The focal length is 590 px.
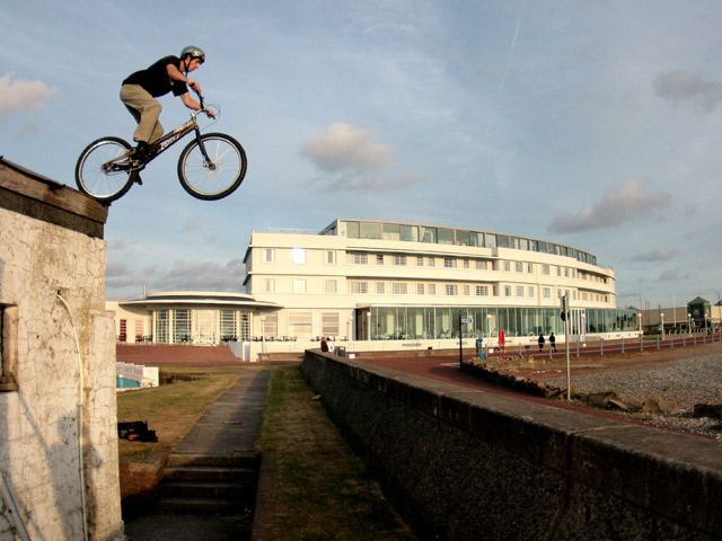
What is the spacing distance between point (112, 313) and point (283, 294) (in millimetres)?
55518

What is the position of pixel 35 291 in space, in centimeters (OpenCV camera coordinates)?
(-279, 18, 505)

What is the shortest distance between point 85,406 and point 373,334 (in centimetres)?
5326

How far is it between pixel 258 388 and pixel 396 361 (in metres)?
20.8

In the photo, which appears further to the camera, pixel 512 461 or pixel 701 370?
pixel 701 370

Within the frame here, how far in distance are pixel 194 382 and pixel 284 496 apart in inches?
628

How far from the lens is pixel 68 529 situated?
5.21 metres

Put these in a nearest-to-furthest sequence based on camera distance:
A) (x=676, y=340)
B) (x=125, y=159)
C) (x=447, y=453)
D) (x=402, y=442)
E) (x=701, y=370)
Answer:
(x=447, y=453) < (x=402, y=442) < (x=125, y=159) < (x=701, y=370) < (x=676, y=340)

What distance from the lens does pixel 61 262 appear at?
5441 mm

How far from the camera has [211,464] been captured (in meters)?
8.49

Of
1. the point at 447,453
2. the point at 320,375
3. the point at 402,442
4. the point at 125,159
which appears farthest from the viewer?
the point at 320,375

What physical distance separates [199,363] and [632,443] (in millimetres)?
39683

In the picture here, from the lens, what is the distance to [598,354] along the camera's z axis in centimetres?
4431

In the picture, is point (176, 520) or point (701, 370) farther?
point (701, 370)

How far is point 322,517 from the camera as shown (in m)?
5.71

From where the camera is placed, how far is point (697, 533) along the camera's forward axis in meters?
2.22

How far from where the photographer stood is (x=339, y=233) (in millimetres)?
65688

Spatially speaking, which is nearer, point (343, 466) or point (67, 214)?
point (67, 214)

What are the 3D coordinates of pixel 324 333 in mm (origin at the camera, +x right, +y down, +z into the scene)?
(-3882, 6629, 62281)

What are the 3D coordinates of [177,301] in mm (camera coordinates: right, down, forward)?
(-16995, 2876, 54531)

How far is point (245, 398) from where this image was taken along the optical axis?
16250 millimetres

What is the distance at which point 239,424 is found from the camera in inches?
452

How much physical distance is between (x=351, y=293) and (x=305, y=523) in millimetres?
59491
